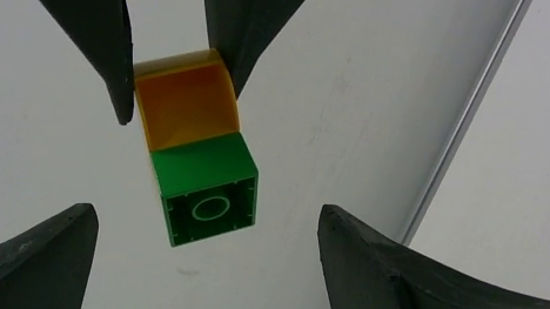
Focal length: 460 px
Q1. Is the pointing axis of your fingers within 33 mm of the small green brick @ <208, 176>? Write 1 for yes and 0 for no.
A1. 1

